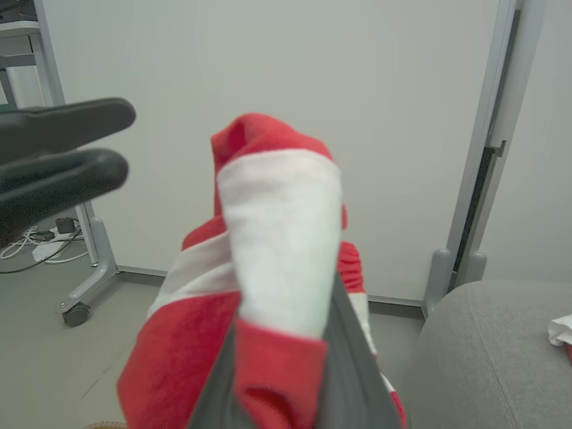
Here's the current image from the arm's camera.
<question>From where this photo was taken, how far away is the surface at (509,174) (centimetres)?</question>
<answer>58.3 centimeters.</answer>
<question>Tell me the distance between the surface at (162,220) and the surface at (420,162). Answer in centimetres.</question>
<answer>67.9 centimeters.</answer>
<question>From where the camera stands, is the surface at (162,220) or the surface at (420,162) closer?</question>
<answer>The surface at (420,162).</answer>
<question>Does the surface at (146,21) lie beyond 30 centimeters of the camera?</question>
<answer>Yes.</answer>
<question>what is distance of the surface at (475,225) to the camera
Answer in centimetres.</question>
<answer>64.7 centimeters.</answer>
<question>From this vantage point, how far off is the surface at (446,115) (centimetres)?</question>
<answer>56.7 centimeters.</answer>
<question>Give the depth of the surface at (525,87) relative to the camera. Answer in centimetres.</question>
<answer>51.4 centimeters.</answer>
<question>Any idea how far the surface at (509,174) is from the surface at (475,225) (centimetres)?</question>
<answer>13.1 centimeters.</answer>
